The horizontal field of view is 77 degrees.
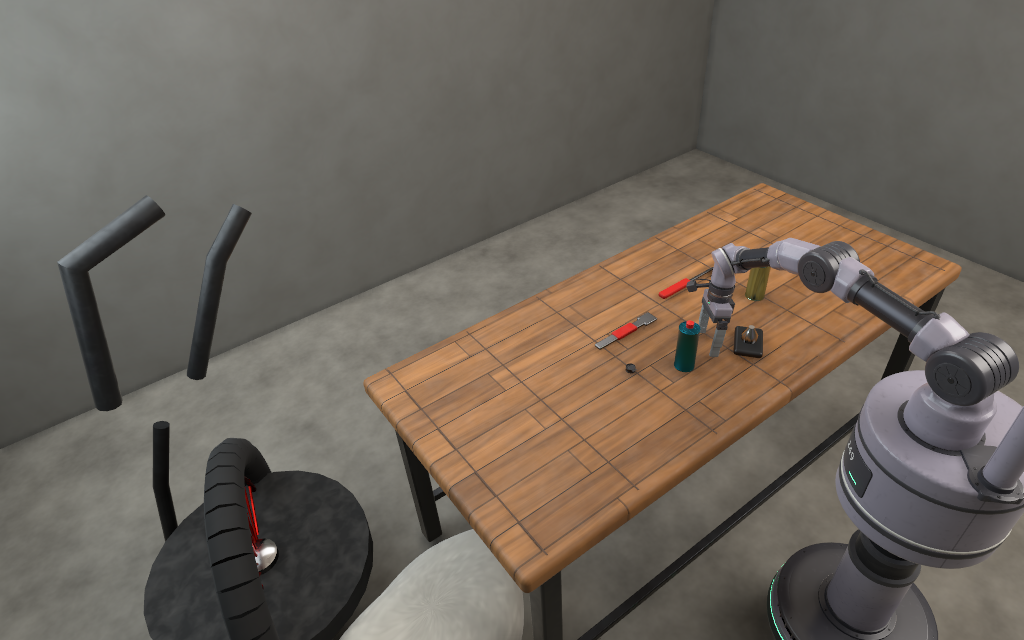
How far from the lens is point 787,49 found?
3815mm

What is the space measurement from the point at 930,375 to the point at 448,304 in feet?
8.127

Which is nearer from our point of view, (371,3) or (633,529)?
(633,529)

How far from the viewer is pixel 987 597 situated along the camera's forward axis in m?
2.080

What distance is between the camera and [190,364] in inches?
77.62

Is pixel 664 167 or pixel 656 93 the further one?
pixel 664 167

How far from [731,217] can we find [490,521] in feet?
5.065

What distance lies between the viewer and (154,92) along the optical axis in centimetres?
252.3

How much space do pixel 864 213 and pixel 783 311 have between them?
90.97 inches

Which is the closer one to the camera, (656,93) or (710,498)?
(710,498)

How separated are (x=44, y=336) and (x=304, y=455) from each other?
47.27 inches

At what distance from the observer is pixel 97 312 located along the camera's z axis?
173.3 cm

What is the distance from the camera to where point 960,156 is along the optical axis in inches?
129.68

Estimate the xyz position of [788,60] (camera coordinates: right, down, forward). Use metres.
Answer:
(1.634, -1.533, 3.838)

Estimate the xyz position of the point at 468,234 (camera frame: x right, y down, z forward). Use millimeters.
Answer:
(-256, -503, 3825)

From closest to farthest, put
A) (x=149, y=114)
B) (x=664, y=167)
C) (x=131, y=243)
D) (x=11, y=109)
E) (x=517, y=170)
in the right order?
(x=11, y=109) → (x=149, y=114) → (x=131, y=243) → (x=517, y=170) → (x=664, y=167)

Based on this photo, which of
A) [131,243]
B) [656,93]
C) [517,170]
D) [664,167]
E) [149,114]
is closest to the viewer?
[149,114]

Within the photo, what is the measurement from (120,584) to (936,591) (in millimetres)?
2771

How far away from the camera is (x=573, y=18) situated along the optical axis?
3.513 m

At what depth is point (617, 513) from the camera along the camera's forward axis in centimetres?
148.7

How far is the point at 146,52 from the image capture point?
2.444 metres

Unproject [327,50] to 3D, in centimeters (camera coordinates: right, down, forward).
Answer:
(-80.4, -117.4, 283.1)

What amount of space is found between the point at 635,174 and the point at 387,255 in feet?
6.174
